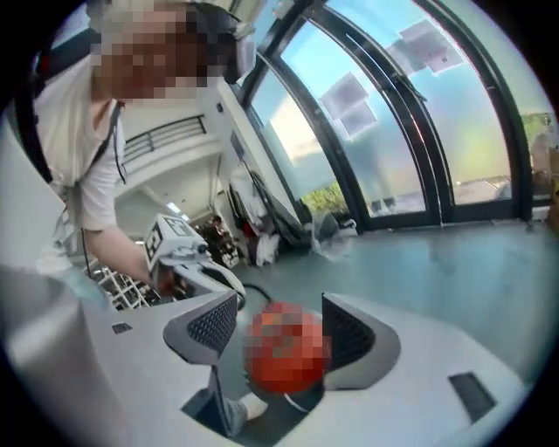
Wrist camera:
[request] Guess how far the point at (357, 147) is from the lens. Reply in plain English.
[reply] The camera is separated from the point at (357, 147) by 3.5 ft.
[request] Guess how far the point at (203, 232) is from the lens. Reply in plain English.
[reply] The camera is separated from the point at (203, 232) by 9.8 ft.
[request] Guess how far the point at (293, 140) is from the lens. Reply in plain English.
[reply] The camera is separated from the point at (293, 140) by 5.1 ft.
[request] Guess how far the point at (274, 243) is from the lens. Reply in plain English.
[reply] The camera is separated from the point at (274, 243) by 5.9 ft.
